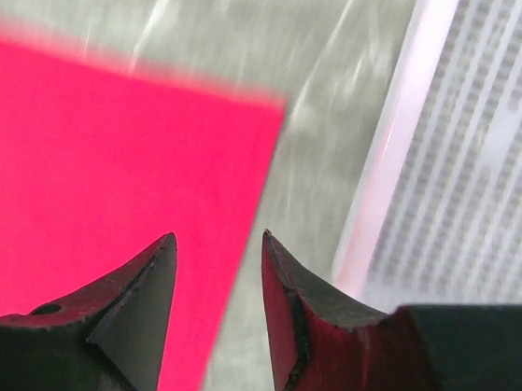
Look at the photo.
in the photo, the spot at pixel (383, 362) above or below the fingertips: Below
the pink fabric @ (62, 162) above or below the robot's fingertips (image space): Above
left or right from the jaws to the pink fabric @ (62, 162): Left
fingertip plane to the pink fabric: 4 in
